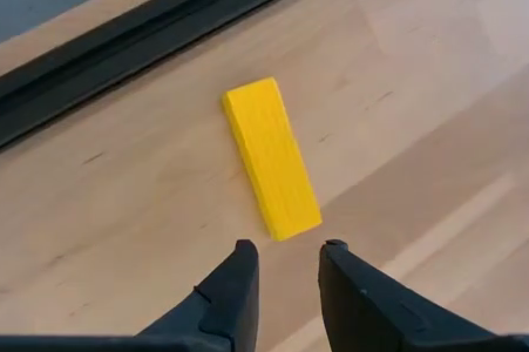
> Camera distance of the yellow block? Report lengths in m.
0.174
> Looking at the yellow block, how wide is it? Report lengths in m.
0.027
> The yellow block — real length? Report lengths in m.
0.072
